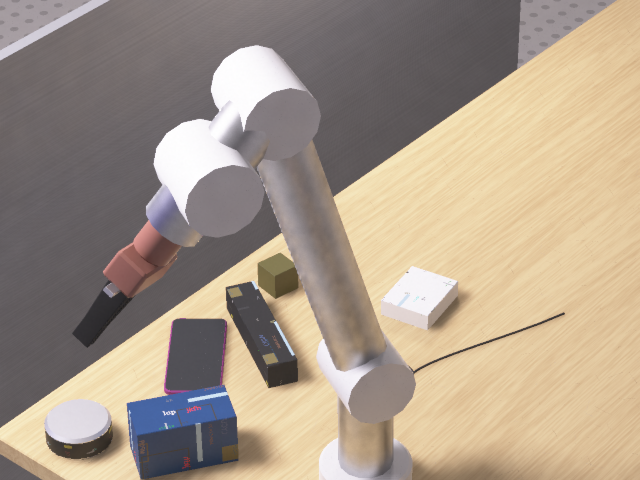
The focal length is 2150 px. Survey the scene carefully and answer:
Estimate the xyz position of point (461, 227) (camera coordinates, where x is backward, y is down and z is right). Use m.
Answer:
(-3.114, -0.018, 0.205)

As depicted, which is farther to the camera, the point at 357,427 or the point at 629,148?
the point at 629,148

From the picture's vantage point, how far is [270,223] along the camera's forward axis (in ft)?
12.01

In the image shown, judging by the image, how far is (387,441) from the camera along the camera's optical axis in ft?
8.57

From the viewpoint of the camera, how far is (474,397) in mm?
2805

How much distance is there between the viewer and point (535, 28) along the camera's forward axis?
5232 millimetres

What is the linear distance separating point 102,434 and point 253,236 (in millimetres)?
974

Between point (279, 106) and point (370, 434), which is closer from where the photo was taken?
point (279, 106)

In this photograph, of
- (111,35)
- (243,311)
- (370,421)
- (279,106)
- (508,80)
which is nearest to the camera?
(279,106)

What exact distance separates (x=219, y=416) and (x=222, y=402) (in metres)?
0.03

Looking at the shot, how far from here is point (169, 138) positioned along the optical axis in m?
2.26

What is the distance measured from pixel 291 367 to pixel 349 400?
305 mm

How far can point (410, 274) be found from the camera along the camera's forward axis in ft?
9.78

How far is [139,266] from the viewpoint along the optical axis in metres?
2.28

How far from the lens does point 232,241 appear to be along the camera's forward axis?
11.784ft

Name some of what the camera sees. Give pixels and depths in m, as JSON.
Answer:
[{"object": "phone", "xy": [195, 354], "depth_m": 2.871}]

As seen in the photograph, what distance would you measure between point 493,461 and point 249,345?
38.3 cm

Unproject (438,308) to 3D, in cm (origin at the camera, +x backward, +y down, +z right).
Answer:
(-293.1, 9.3, 16.1)
